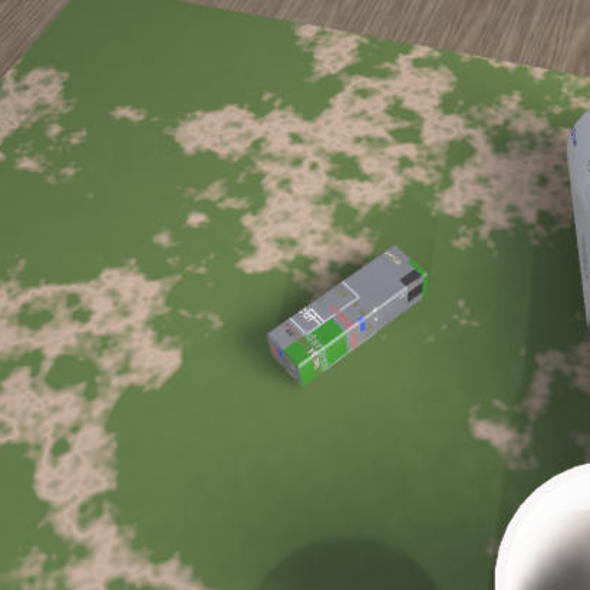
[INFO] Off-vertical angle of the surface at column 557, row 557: 8 deg
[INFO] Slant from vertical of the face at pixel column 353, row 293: 90 deg
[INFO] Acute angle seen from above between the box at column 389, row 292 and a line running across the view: 38 deg
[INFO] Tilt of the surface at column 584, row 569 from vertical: 8 deg
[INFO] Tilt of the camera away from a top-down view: 37 deg
